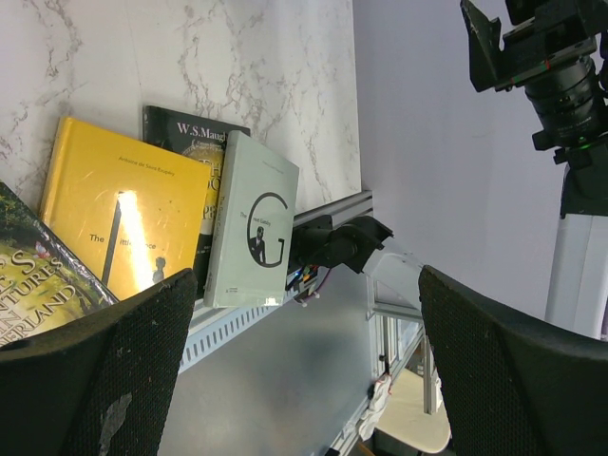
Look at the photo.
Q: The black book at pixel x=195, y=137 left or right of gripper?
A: Left
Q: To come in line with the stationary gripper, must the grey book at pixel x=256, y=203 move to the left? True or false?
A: False
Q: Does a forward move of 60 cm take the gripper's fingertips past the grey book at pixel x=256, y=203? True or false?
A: True
